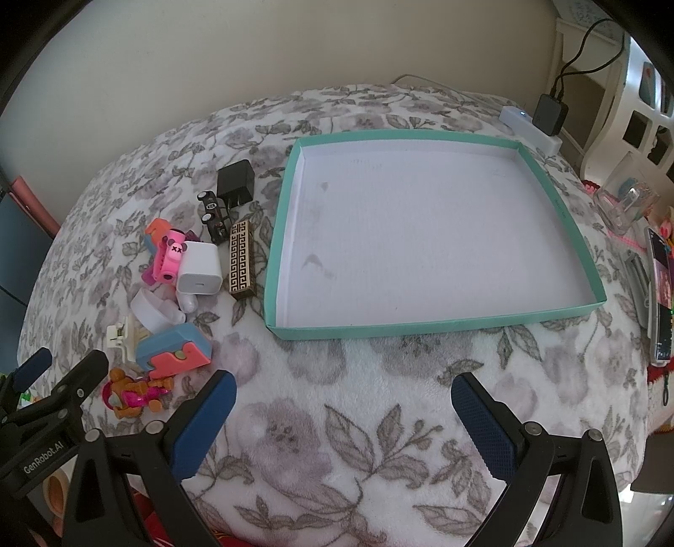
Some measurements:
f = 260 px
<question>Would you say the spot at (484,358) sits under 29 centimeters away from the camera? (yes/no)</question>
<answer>Yes.</answer>
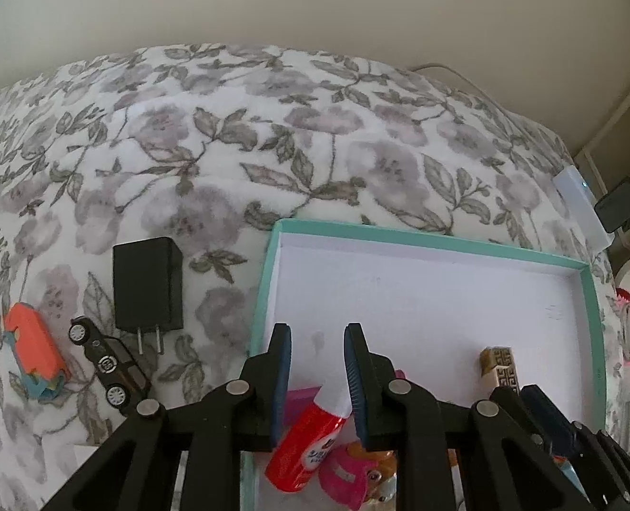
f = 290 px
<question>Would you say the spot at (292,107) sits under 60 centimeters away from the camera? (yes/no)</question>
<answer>Yes.</answer>
